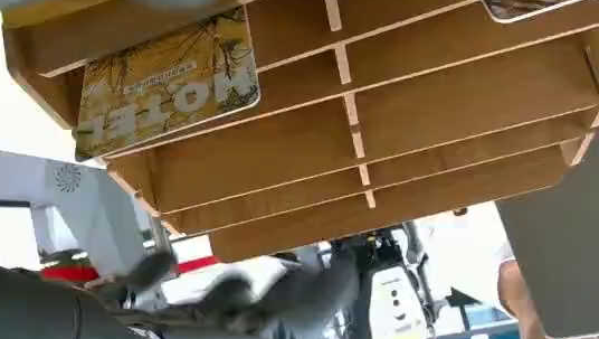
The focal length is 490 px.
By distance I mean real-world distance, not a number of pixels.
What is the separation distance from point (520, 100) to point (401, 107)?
0.153 feet

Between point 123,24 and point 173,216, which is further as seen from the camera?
point 173,216

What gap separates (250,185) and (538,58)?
132 mm

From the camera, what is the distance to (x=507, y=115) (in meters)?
0.214

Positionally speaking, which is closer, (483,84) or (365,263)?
(483,84)

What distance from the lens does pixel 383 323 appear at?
2.072 m

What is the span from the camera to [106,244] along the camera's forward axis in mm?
1415

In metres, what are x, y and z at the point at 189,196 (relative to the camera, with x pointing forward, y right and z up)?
(0.221, -0.052, -0.013)

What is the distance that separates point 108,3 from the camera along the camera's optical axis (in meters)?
0.145

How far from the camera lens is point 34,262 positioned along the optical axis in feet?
11.950

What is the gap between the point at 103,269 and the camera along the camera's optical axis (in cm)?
140.8

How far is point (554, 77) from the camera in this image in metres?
0.217

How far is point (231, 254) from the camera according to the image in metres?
0.269

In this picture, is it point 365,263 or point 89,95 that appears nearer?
point 89,95

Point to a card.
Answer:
[167,81]

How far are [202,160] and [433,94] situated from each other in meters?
0.106

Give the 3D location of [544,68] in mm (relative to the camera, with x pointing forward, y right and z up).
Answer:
(218, 101, 41)

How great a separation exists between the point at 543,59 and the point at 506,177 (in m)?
0.061
